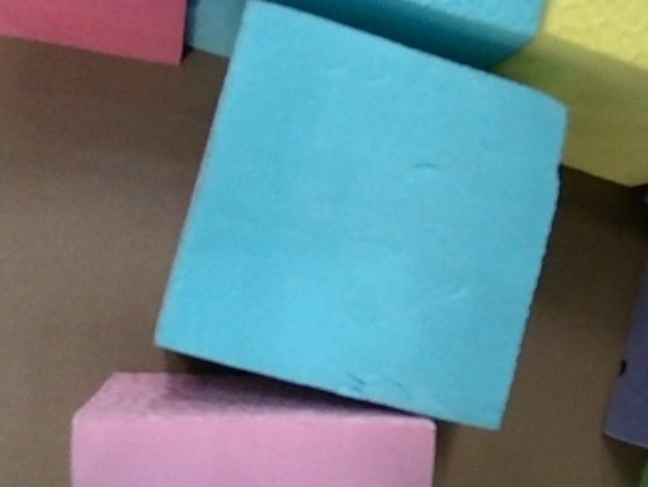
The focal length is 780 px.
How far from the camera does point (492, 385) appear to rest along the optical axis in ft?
0.433

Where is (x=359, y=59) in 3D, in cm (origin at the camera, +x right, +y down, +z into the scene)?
(0.6, -2.9, 13.0)

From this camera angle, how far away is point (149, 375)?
0.531 ft

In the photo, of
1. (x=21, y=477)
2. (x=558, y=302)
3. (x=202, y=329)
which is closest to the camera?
(x=202, y=329)

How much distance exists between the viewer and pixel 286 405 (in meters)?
0.129

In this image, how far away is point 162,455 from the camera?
11.9 centimetres

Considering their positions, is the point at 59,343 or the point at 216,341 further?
the point at 59,343

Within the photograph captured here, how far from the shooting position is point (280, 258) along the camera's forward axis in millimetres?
126

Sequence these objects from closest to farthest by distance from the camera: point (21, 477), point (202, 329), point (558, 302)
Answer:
point (202, 329) < point (21, 477) < point (558, 302)

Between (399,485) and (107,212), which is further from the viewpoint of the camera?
(107,212)

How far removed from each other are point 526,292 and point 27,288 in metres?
0.110

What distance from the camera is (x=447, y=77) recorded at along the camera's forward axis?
132 millimetres

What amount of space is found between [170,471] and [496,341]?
5.8 centimetres

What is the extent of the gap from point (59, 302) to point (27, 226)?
0.061ft

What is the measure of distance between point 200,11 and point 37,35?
4.2 cm

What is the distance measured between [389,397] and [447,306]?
1.8 cm

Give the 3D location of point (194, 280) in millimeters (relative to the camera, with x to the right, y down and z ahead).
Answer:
(-21, 6, 123)

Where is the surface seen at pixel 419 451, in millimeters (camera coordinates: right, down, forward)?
(16, 34, 126)

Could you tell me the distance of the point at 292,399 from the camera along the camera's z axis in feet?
0.441

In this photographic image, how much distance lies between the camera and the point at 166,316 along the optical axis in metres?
0.123

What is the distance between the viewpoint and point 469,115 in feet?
0.436

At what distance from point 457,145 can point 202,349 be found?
0.054m

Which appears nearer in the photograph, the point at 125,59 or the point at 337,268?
the point at 337,268
